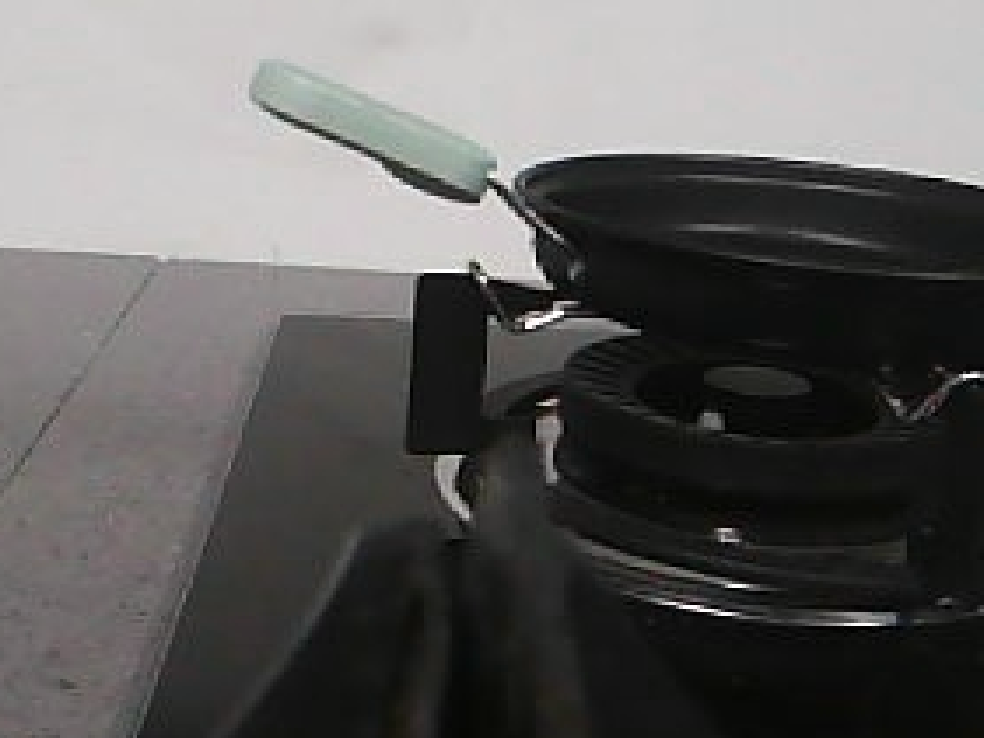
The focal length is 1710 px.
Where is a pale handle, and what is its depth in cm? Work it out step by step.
Position in the image: (369, 124)
Opposite edges: (254, 81), (494, 187)
Apparent size = √((494 − 254)² + (187 − 81)²) = 262 px
True size ≈ 6.6 cm
Depth = focal length × true size / apparent size = 1710 × 6.6 / 262 = 43.1 cm
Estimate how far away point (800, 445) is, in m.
0.432
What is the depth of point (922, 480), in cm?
42.6
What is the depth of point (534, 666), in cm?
9.3
